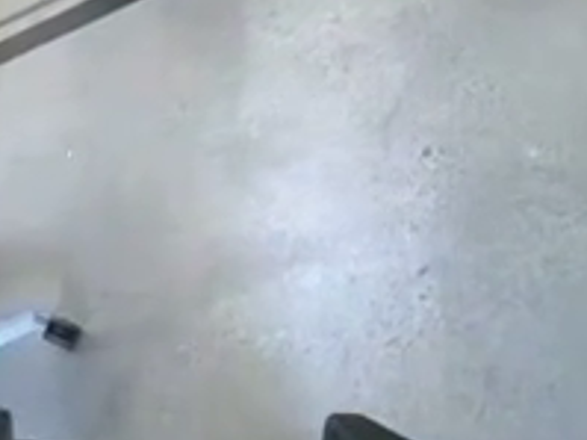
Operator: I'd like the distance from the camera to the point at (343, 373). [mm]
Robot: about 1446 millimetres
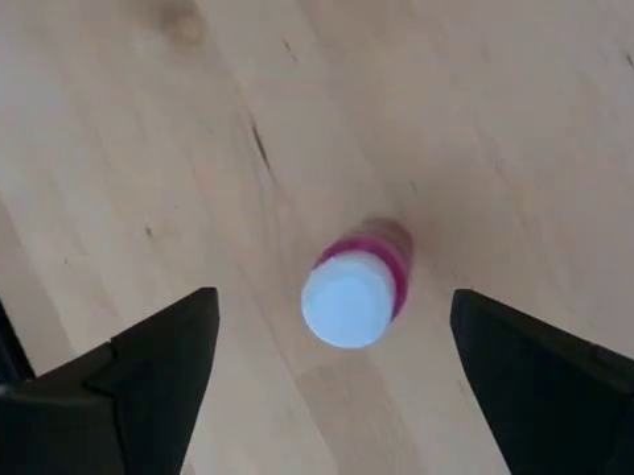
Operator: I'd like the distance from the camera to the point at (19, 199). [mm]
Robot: about 279 millimetres
